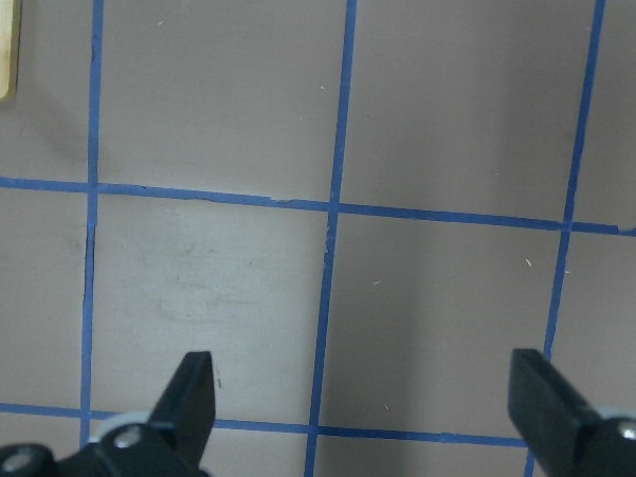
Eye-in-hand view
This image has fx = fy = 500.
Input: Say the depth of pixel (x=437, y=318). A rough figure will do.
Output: Looking through the camera, pixel (x=437, y=318) is about 51 centimetres away.
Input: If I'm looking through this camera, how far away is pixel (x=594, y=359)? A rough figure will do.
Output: The camera's distance to pixel (x=594, y=359) comes out to 52 centimetres.
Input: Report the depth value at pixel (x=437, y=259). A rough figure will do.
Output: The distance from the camera to pixel (x=437, y=259) is 50 centimetres.
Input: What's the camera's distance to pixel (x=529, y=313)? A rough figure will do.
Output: Pixel (x=529, y=313) appears at a camera distance of 51 centimetres.
